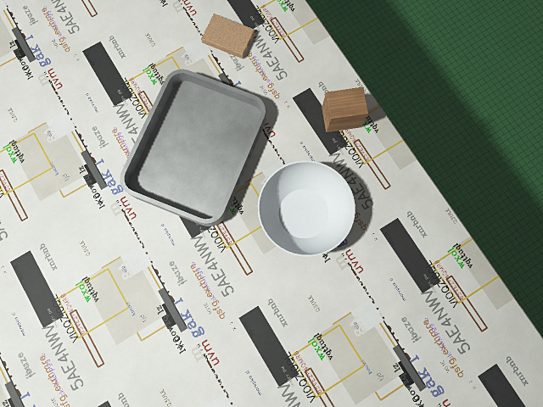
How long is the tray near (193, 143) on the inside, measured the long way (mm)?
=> 151
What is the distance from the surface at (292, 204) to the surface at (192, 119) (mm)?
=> 157
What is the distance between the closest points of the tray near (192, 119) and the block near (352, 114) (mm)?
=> 69
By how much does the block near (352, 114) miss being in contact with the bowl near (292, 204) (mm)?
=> 51
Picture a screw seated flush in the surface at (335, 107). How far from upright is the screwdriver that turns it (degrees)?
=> 0
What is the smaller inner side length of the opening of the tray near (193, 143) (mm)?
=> 115
